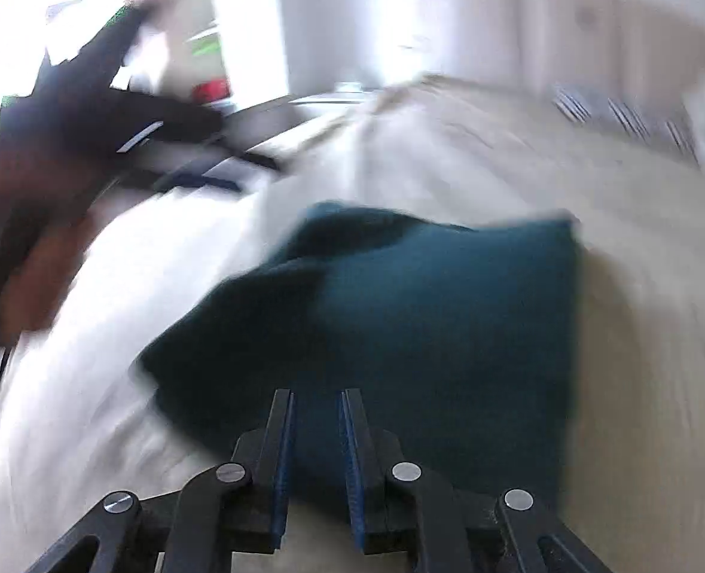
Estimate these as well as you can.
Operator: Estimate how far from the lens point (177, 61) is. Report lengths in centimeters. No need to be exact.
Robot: ~193cm
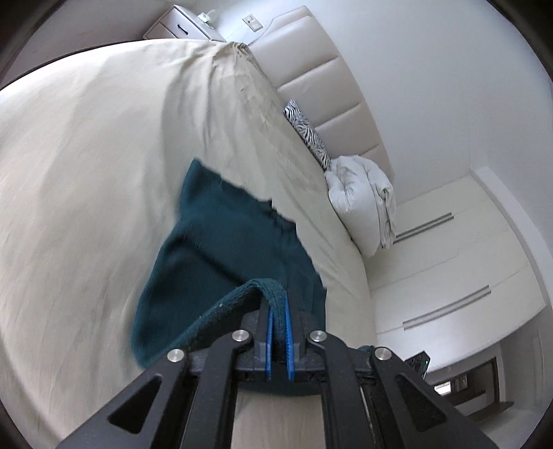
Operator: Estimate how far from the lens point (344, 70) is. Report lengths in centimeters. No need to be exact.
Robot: ~118cm
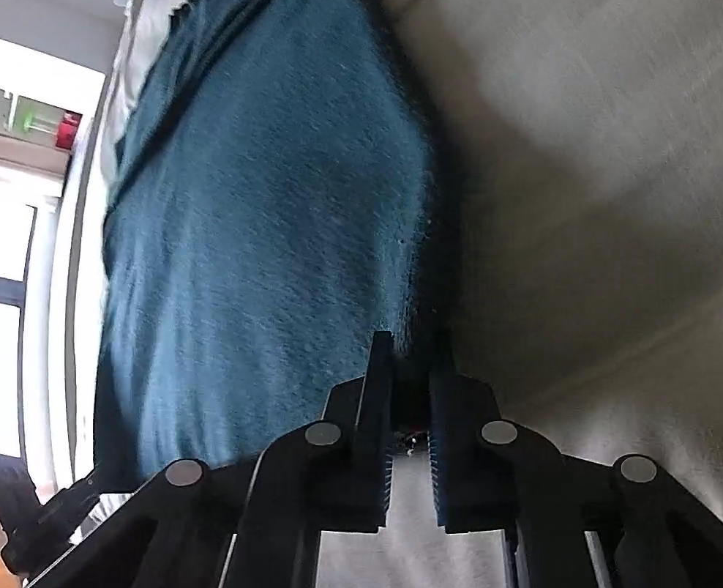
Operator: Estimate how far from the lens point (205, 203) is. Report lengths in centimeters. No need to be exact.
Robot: ~30cm
